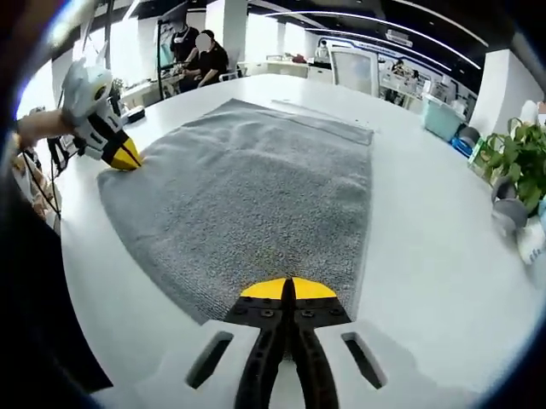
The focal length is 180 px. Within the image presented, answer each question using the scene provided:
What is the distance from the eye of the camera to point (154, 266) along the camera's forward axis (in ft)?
0.372

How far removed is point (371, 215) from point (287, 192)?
9.0cm

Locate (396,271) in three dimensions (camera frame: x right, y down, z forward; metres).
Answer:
(0.099, 0.065, 0.126)

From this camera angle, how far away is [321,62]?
211.4cm

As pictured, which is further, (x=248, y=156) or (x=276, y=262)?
(x=248, y=156)

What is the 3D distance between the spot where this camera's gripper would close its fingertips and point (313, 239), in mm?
30

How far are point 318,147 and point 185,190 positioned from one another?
19.0 cm

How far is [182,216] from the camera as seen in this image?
15.2 cm

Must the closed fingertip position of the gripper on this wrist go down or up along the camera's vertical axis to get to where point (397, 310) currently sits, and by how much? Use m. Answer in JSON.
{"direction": "down", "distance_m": 0.035}

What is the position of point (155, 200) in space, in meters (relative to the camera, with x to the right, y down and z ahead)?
(-0.140, 0.004, 0.162)

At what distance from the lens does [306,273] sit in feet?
0.407

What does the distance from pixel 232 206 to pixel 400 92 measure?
2.805 meters

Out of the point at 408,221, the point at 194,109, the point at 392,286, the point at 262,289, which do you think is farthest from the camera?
the point at 194,109

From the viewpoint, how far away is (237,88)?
572 millimetres

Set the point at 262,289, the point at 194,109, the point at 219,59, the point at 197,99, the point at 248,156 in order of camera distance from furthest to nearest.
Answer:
the point at 219,59 > the point at 197,99 > the point at 194,109 > the point at 248,156 > the point at 262,289

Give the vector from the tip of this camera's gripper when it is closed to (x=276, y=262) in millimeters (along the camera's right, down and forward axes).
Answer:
(-16, -6, 2)

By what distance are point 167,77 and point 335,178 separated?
2.248 m

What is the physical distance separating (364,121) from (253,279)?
0.425 m

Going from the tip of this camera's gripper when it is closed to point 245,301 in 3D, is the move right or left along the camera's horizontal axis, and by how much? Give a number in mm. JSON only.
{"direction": "left", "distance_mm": 30}

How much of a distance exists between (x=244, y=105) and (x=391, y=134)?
0.355 m

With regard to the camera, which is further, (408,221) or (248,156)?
(248,156)

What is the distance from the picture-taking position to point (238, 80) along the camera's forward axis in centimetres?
72.6

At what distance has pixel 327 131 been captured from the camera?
1.000 ft

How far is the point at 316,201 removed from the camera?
177 millimetres

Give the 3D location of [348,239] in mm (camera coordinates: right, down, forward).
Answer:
(57, 36, 147)

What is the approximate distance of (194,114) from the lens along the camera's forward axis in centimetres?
35.7

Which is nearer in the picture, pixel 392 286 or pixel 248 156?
pixel 392 286
